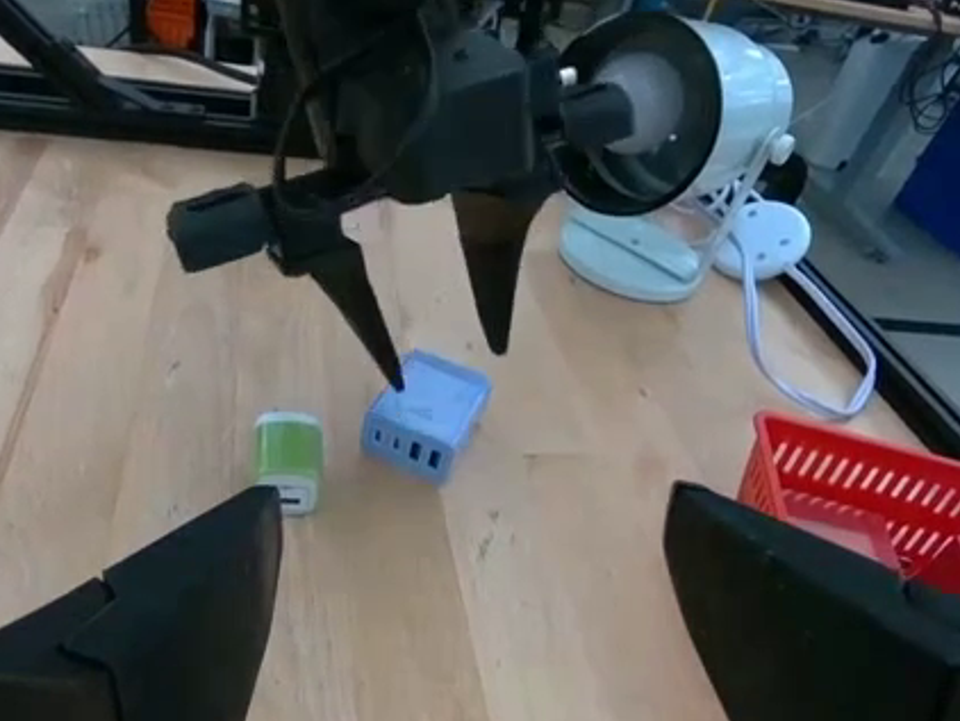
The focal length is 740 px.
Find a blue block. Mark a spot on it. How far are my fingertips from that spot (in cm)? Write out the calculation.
Where the fingertips would meet: at (471, 510), depth ≈ 10.9 cm
Blue block: at (419, 426), depth ≈ 32.5 cm
Forward = object depth - fingertip depth = 32.5 - 10.9 = 21.6 cm
Right of the fingertips ≈ -0.2 cm
Down from the fingertips ≈ 0.0 cm
Straight-line distance = sqrt(forward^2 + right^2 + down^2) = sqrt(21.6^2 + (-0.2)^2 + 0.0^2) = 21.6 cm
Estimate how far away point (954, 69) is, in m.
2.41
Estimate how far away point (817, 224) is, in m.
2.66
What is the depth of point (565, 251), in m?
0.50
